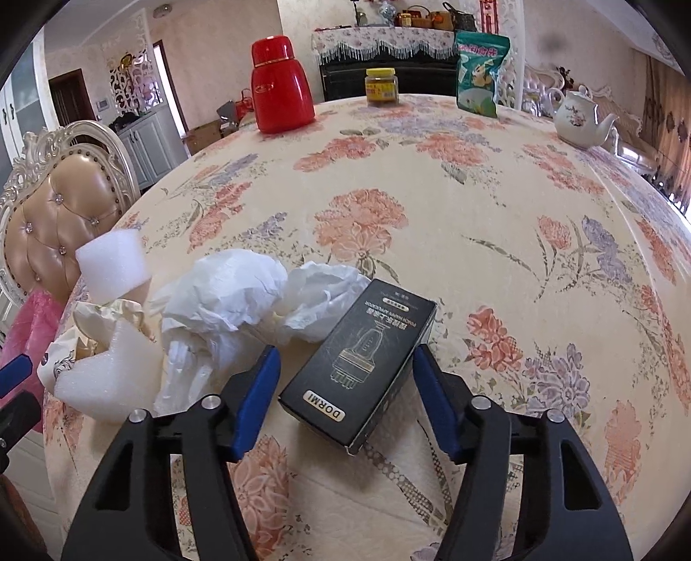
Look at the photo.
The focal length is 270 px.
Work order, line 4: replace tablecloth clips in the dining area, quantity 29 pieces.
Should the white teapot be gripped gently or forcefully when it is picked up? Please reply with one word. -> Gently
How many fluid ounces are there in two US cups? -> Two US cups contain 16 US fluid ounces.
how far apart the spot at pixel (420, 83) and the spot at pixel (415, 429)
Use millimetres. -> 2449
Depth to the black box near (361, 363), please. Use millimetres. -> 115
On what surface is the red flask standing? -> On the floral-patterned tabletop
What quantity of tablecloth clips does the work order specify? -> 29 pieces
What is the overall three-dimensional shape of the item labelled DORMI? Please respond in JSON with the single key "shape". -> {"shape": "rectangular box"}
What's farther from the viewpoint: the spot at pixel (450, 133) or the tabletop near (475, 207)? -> spot at pixel (450, 133)
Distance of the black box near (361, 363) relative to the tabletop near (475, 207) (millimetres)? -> 219
